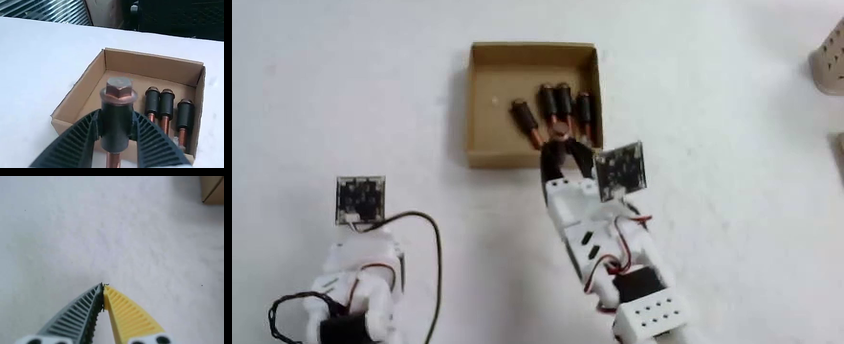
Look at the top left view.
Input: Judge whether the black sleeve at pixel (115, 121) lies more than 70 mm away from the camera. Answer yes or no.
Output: Yes.
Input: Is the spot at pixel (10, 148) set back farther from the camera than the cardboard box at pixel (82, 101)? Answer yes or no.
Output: No.
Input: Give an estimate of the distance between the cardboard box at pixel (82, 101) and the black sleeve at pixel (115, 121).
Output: Approximately 184 mm.
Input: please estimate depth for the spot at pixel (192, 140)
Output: Approximately 230 mm.
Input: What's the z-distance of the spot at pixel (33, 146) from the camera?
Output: Approximately 252 mm.
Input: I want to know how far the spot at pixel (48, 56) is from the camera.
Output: Approximately 422 mm.
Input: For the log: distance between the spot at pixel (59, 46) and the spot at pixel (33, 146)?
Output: Approximately 264 mm.
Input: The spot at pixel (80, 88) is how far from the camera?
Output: Approximately 285 mm.
